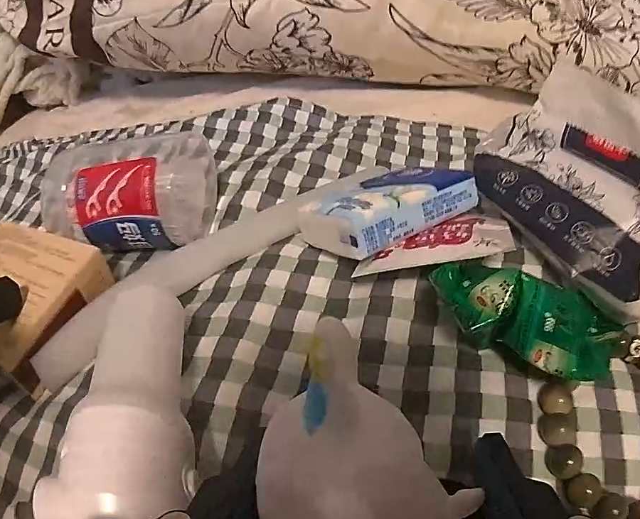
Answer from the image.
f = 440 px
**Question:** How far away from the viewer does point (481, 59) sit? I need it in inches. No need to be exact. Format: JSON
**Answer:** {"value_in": 12}

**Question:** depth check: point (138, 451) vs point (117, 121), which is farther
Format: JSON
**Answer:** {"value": "point (117, 121)"}

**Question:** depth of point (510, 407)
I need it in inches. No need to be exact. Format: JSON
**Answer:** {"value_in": 5}

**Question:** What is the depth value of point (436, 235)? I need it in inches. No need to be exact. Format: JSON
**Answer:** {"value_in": 7}

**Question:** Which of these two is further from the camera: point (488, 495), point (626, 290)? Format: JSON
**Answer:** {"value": "point (626, 290)"}

